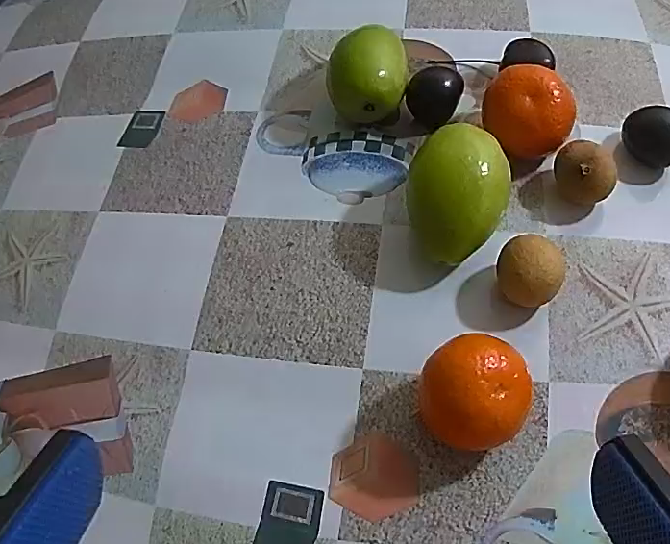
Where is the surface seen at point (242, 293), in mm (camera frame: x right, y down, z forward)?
(-36, 9, 232)

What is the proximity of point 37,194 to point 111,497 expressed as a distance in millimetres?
163

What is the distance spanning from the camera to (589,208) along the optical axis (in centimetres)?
22.9

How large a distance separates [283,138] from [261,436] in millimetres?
137

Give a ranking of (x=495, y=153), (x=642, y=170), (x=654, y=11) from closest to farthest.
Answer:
1. (x=495, y=153)
2. (x=642, y=170)
3. (x=654, y=11)

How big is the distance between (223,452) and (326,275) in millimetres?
78

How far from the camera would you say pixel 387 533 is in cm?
17.9

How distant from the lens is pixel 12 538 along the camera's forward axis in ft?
0.239

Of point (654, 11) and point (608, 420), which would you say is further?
point (654, 11)

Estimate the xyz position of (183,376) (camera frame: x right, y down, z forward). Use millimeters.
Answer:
(-58, 40, 218)

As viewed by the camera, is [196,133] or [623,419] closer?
[623,419]

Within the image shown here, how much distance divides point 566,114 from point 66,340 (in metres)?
0.229

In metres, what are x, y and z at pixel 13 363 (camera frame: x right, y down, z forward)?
(-0.141, 0.041, 0.230)

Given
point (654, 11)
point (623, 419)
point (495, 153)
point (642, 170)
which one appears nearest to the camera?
point (623, 419)

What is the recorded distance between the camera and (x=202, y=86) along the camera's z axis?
29.4 cm

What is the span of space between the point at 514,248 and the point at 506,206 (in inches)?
0.79

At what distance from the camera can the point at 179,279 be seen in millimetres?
239

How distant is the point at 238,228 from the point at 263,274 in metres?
0.027

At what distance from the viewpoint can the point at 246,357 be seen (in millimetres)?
218

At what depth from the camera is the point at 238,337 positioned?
0.223 m

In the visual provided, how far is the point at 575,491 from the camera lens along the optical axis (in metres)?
0.176

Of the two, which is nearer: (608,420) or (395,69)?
(608,420)

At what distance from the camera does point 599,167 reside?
0.694 ft
